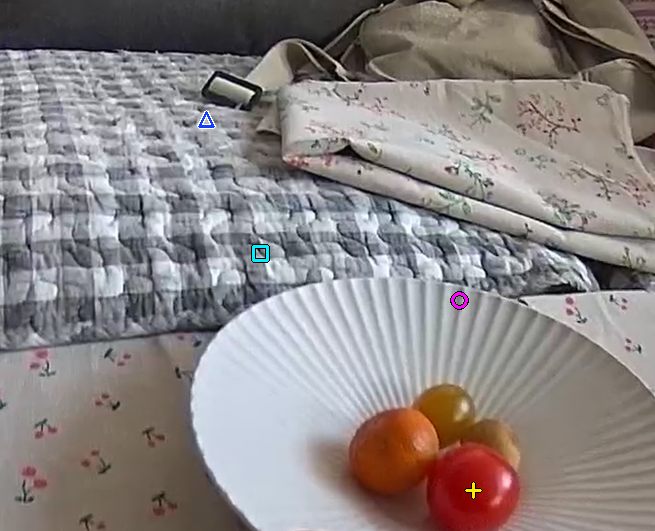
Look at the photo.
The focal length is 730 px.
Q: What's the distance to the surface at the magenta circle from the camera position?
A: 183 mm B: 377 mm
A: B: 377 mm
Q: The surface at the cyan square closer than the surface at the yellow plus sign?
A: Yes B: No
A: B: No
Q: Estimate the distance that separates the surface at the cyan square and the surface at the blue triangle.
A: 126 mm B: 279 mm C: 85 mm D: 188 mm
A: D: 188 mm
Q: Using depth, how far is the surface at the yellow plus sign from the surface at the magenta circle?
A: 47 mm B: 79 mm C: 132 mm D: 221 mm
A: C: 132 mm
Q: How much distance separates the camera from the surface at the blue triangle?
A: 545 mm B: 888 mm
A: A: 545 mm
